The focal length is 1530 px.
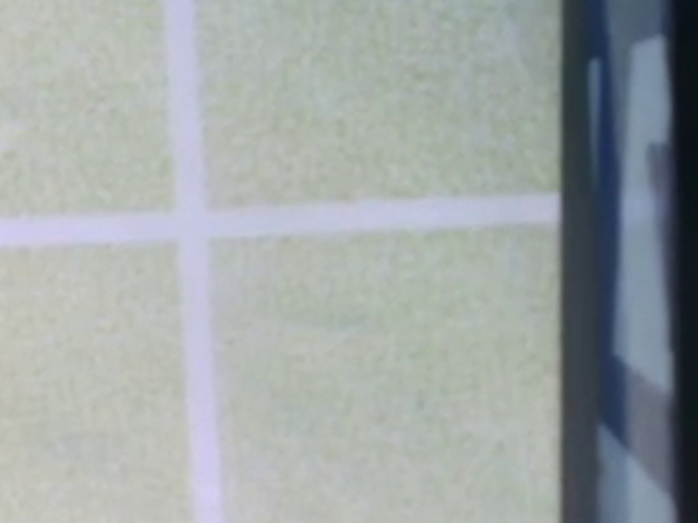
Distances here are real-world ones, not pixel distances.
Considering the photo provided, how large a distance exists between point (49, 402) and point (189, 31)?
37mm

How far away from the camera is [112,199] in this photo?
5.62 inches

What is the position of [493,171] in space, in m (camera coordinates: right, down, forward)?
(0.013, -0.008, 0.142)

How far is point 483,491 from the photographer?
0.476 ft

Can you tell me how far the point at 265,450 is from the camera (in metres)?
0.145

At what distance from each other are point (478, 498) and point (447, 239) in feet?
0.082

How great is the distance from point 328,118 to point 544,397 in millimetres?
33

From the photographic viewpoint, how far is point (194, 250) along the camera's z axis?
0.143 m

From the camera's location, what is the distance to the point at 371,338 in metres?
0.144

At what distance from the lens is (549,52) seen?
14.2 centimetres

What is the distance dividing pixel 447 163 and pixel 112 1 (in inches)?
1.32

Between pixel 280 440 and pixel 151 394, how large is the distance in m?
0.013

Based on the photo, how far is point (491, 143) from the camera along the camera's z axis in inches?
5.60

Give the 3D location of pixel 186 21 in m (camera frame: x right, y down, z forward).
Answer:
(-0.015, -0.022, 0.141)

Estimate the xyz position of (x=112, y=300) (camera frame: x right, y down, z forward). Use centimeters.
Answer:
(-2.2, 0.4, 14.4)

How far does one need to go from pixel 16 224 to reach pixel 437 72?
0.041 meters

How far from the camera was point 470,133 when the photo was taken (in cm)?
14.2

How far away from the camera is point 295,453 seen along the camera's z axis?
0.145 meters
